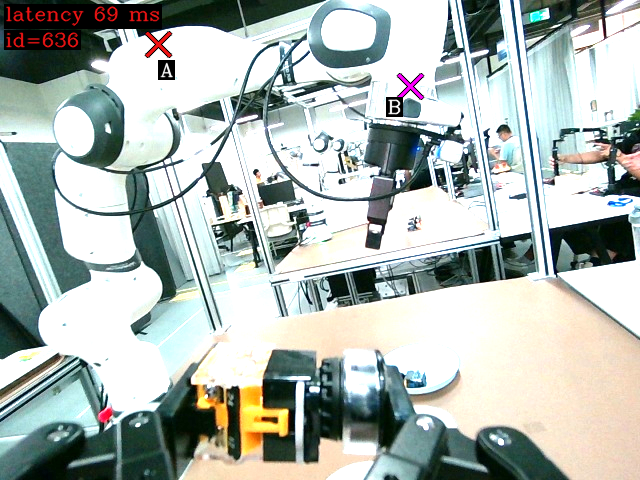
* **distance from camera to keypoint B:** 0.517 m
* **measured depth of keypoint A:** 0.552 m
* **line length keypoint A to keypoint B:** 0.364 m
